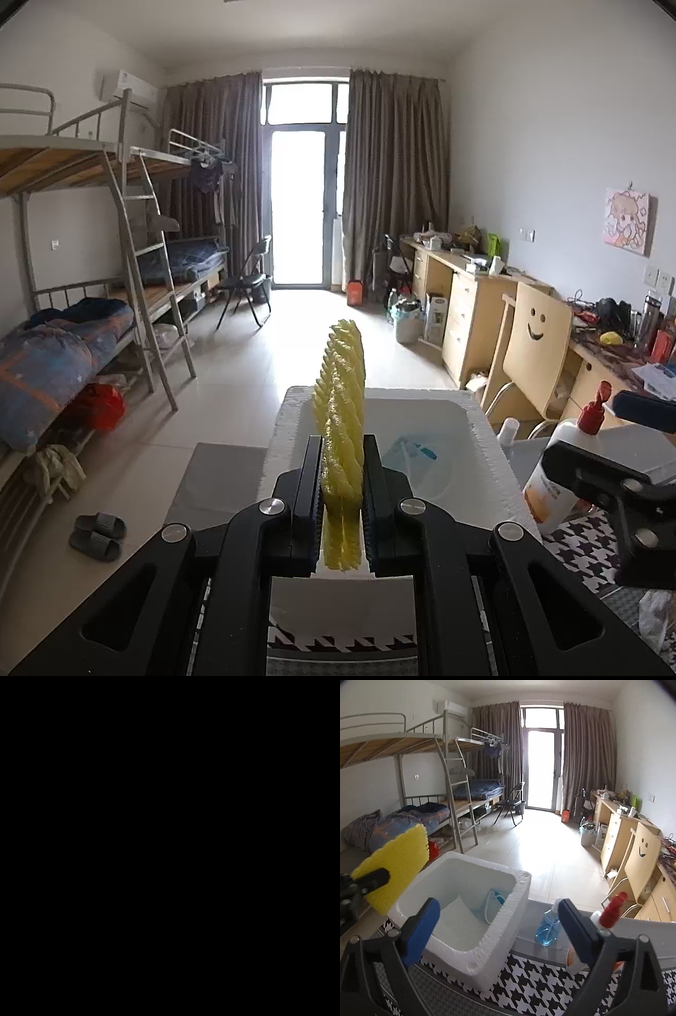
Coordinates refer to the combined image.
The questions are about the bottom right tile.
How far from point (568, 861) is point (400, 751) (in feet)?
8.488

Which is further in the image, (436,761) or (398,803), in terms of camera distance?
(436,761)

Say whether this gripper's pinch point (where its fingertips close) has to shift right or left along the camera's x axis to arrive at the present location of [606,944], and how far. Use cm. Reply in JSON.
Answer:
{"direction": "right", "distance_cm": 5.6}

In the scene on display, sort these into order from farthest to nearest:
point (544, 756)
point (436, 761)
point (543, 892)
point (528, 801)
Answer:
point (528, 801) > point (544, 756) > point (436, 761) > point (543, 892)

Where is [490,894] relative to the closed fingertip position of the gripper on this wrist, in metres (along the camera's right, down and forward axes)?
(-0.023, 0.035, 0.129)

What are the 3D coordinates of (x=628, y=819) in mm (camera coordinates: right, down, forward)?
(1126, -275, 1142)

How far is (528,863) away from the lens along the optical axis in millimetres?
1747

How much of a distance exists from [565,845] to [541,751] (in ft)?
7.147

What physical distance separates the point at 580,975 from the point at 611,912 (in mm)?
166

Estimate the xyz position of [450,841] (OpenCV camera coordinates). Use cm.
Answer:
(-80.1, -9.3, 210.2)

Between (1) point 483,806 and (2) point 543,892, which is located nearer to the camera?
(2) point 543,892

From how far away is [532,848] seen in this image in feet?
6.687

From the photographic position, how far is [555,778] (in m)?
3.080

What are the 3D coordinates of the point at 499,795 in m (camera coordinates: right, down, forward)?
(-0.167, -1.073, 3.104)

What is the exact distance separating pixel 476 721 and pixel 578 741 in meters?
2.276

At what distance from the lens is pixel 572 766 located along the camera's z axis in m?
2.681

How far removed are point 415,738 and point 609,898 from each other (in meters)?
2.350

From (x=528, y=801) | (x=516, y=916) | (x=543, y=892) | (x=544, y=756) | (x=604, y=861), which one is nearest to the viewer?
(x=516, y=916)

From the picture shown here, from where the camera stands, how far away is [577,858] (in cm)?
186.2

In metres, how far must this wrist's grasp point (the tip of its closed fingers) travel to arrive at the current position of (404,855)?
0.111

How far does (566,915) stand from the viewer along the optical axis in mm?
93

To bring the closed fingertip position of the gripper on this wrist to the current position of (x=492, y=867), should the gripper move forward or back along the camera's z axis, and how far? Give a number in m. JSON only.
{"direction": "forward", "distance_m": 0.118}

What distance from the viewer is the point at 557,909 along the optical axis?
0.766 feet

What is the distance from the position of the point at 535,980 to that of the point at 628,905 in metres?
1.463

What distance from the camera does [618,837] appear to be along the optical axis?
1.265 m

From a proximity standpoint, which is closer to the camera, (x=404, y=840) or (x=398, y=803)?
(x=404, y=840)

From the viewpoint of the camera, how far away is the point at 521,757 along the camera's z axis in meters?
2.914
